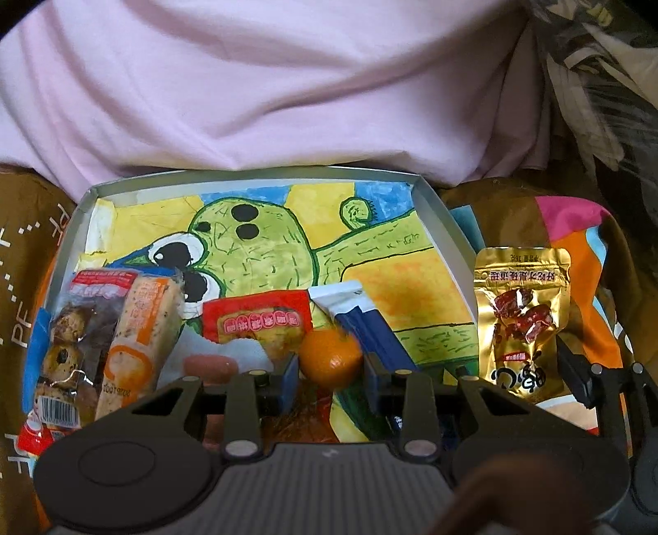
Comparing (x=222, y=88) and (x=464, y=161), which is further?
(x=464, y=161)

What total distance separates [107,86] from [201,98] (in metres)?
0.091

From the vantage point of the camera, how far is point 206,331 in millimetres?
194

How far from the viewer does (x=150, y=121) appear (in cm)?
19.7

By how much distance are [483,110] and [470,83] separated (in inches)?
1.65

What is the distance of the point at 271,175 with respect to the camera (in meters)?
0.275

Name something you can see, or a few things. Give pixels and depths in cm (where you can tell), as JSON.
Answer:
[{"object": "red packet", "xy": [255, 317], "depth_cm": 20.4}, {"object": "blue-and-white packet", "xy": [366, 321], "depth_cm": 20.8}, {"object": "biscuit bag", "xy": [70, 342]}, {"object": "small orange", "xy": [331, 356], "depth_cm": 14.0}, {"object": "shallow grey tray", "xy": [446, 231], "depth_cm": 28.3}, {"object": "orange-and-white packet", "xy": [136, 329], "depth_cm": 15.6}]

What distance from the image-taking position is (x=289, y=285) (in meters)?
0.236

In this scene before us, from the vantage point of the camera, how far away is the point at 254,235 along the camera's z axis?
25.7 cm

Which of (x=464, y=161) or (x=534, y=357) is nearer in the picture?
(x=534, y=357)

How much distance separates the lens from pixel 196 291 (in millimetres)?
215

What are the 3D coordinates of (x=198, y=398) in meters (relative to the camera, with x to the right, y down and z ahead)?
(-0.041, 0.034, 0.082)

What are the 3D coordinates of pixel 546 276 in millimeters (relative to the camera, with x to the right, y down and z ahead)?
(121, -5, 142)

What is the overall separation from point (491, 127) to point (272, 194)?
11.78 inches

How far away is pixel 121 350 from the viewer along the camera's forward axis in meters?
0.145

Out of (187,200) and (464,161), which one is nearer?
(187,200)

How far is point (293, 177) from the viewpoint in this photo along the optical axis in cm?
28.3

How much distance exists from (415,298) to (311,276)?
0.294ft
